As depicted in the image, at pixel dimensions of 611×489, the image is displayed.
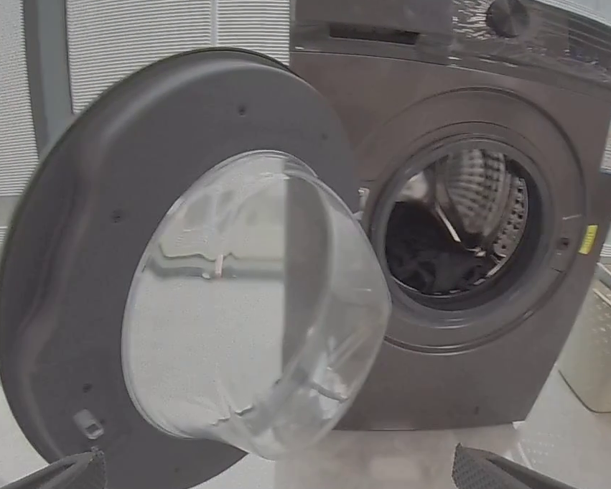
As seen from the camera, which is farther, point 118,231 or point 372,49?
point 372,49

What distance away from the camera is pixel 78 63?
106.3 centimetres

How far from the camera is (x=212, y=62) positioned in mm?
248

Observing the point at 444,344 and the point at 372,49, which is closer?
the point at 372,49

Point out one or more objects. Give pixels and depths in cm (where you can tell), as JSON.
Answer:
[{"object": "door", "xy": [187, 271], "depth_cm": 25.7}, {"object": "machine", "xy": [472, 221]}]

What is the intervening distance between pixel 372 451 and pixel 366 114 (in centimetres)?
63.7

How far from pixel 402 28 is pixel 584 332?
886mm

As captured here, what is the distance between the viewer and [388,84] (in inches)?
18.56

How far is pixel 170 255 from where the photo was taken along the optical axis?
0.807ft

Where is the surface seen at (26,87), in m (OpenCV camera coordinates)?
(-0.960, -0.568, 1.043)

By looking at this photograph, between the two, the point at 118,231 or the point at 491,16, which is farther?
the point at 491,16

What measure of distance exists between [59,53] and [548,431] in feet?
5.816

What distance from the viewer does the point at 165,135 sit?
0.222 meters

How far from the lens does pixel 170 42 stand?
107.5 centimetres

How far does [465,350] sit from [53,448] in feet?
2.164

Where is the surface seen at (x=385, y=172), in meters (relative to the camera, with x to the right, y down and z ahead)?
(0.116, -0.103, 0.529)

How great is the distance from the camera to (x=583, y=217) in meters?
0.559

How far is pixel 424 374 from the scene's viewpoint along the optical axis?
673mm
